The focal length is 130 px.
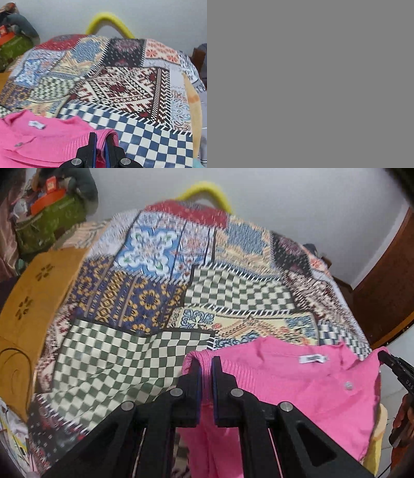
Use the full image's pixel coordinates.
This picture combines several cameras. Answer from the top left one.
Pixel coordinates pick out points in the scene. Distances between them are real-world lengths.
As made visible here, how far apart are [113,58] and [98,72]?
85 millimetres

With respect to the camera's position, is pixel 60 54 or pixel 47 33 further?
pixel 47 33

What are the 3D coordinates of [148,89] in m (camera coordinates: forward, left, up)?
(0.292, -0.107, -0.011)

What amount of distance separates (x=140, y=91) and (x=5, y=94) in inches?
20.56

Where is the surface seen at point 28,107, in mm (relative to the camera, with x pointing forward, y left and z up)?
(326, 222, -63)

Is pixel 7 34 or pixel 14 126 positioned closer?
pixel 14 126

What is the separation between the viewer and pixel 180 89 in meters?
0.273

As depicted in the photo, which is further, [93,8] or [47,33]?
[47,33]

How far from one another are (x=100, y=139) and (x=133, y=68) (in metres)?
0.311

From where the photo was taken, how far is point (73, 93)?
278mm

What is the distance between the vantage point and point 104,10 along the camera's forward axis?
3.552 ft

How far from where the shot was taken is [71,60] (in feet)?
1.580

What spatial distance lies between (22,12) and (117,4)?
1.133 m

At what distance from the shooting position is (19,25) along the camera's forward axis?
3.770 ft

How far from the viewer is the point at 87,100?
247 mm

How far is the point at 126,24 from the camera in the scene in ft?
3.698

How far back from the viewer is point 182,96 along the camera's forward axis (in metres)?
0.250
